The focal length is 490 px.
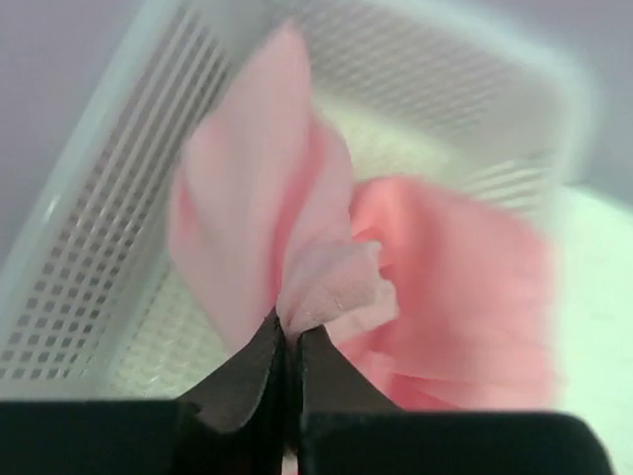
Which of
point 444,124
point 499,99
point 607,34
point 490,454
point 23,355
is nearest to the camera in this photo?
point 490,454

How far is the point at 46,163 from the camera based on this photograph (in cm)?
38.8

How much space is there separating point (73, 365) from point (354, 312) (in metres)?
0.270

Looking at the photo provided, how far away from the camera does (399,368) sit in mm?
298

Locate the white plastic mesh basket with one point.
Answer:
(84, 262)

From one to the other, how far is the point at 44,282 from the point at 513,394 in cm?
26.5

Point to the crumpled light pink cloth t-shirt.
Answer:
[248, 198]

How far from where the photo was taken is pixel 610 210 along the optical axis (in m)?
0.391

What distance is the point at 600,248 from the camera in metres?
0.385

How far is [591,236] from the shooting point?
0.386m

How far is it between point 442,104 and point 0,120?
1.125 ft

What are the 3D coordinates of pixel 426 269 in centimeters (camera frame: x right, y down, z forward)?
(6.8, 2.0, 30.3)

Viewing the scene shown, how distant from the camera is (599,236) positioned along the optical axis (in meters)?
0.386

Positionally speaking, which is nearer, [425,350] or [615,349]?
[425,350]

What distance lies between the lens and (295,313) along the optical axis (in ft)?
0.403

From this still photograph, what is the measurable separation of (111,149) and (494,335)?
0.242 m

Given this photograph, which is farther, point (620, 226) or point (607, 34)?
point (620, 226)

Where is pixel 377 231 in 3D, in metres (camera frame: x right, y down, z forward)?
(0.040, -0.004, 0.329)

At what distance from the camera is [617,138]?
12.73 inches
